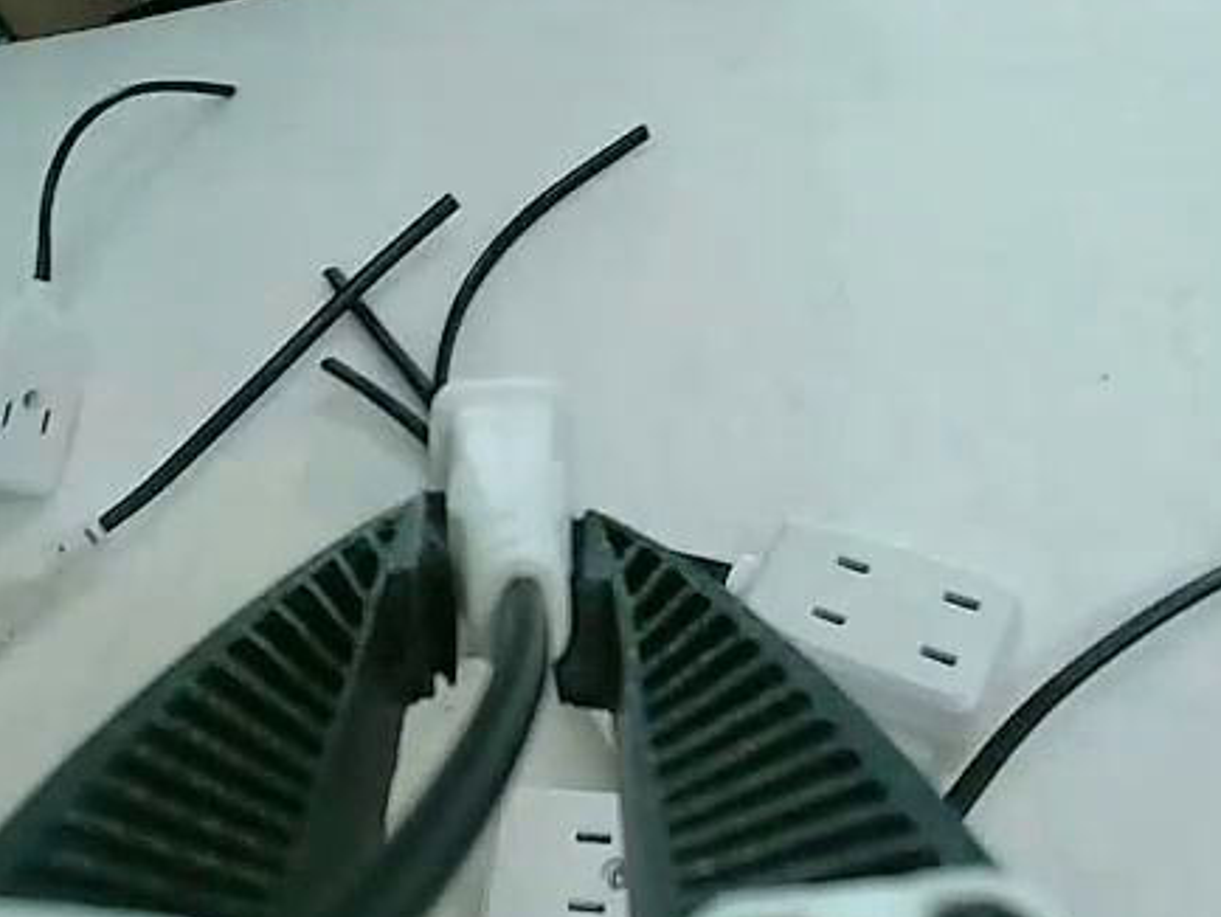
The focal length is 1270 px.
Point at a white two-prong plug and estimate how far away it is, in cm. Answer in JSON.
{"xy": [499, 485], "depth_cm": 13.4}
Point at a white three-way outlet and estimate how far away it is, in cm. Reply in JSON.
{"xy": [879, 608], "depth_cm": 24.2}
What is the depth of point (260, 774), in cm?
9.2
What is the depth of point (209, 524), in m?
0.322
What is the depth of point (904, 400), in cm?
29.0
